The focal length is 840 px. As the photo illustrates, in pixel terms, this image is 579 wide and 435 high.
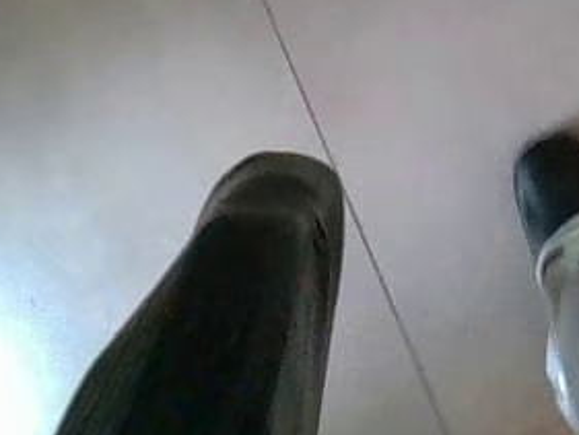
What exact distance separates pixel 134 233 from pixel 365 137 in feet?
0.688

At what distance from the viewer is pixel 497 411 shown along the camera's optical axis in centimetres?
66.4

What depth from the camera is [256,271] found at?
75mm

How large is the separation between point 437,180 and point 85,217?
29.6 centimetres

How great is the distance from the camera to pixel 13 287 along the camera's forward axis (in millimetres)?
765

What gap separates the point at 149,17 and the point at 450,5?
24.5 cm

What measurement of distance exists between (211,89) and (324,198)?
603 mm

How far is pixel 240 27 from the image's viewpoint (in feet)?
2.205

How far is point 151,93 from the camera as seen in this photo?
2.301 ft

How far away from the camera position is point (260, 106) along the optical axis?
677 millimetres

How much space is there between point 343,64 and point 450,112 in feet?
0.304

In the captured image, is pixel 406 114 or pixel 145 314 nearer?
pixel 145 314

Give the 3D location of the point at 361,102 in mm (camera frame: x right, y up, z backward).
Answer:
(57, 91, -654)

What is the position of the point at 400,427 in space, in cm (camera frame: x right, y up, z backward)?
(9.2, -17.0, -69.0)

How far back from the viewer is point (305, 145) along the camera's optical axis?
67.1cm

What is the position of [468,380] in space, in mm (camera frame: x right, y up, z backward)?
(144, -130, -666)

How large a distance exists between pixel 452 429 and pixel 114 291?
301 millimetres

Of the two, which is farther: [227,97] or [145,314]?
[227,97]

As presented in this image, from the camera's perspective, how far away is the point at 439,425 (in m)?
0.680

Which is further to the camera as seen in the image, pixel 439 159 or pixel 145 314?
pixel 439 159

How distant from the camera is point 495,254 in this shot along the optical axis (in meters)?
0.644
